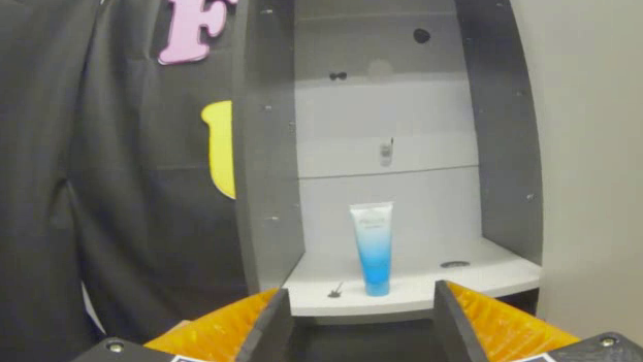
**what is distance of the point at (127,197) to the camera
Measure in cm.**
95.3

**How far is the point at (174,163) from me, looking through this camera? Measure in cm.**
95.8

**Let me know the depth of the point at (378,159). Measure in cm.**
65.7

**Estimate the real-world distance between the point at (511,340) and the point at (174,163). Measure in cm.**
102.0

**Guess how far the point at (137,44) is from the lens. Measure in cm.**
95.4

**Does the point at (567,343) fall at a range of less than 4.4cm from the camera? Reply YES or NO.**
NO

